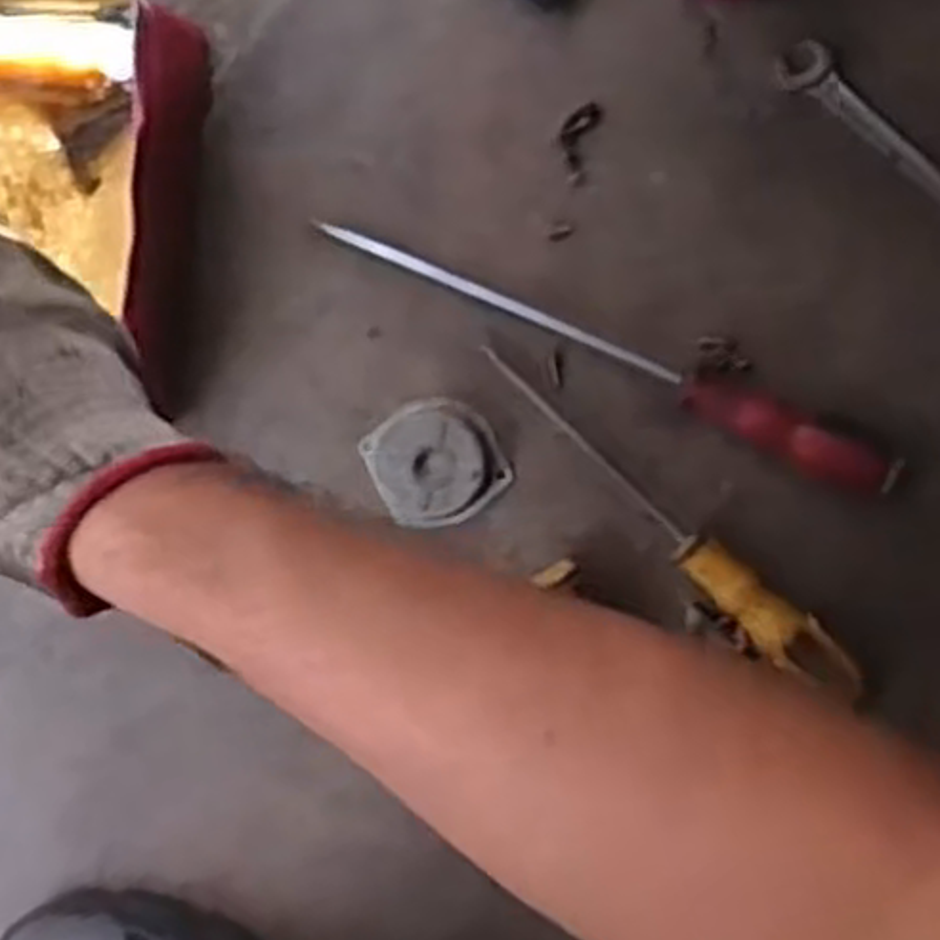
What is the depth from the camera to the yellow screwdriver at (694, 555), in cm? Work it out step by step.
Edge pixels: (484, 352), (864, 674)
Physical size parallel to the image plane ≈ 24.0 cm
Size in the image = √((864 − 484)² + (674 − 352)²) = 498 px
Focal length ≈ 1330 px
Depth = focal length × physical size / size in the image = 1330 × 24.0 / 498 = 64.1 cm
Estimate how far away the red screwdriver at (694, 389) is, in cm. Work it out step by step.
Edge pixels: (329, 222), (888, 490)
Physical size parallel to the image plane ≈ 30.1 cm
Size in the image = √((888 − 329)² + (490 − 222)²) = 620 px
Depth = focal length × physical size / size in the image = 1330 × 30.1 / 620 = 64.6 cm
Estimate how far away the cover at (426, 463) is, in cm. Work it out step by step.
Edge pixels: (404, 403), (465, 522)
Physical size parallel to the image plane ≈ 6.5 cm
Size in the image = √((465 − 404)² + (522 − 403)²) = 134 px
Depth = focal length × physical size / size in the image = 1330 × 6.5 / 134 = 64.5 cm
